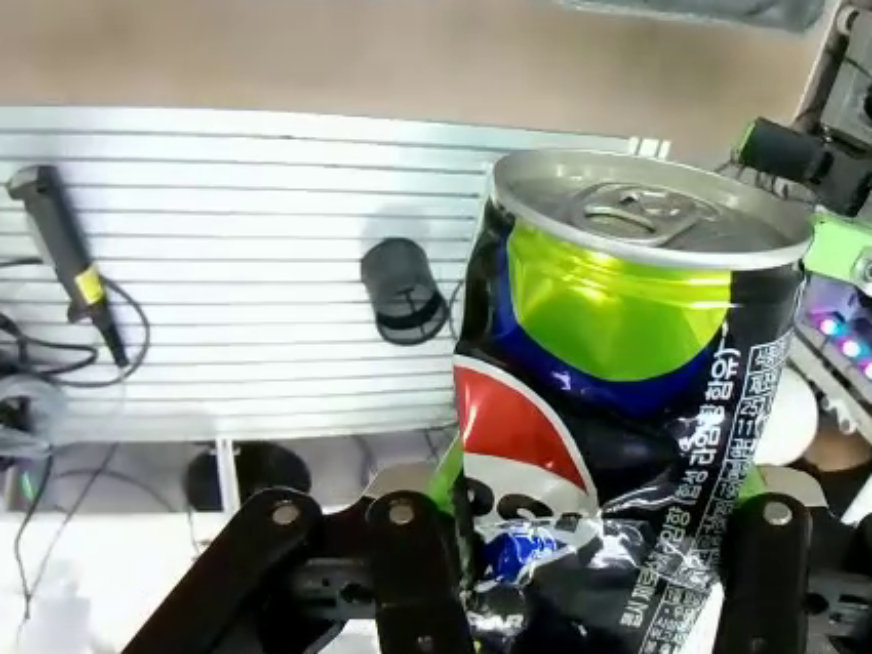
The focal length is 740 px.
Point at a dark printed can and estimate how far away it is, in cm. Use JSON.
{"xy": [637, 281], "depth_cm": 10.9}
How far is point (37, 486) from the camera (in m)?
0.64
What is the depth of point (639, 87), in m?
0.72
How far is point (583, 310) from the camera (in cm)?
11.2
